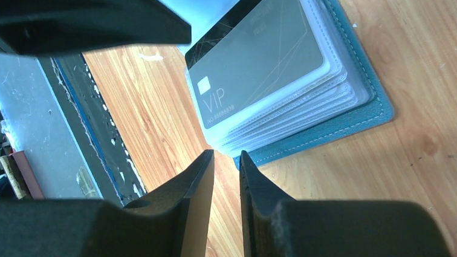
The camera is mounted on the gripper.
(1) For alignment with the grey VIP card, would you move the gripper left or right?
1: left
2: right
Solution: 2: right
(2) Give the along-axis distance from the fingertip plane to the grey VIP card.
1: 12 mm
2: 26 mm
Solution: 2: 26 mm
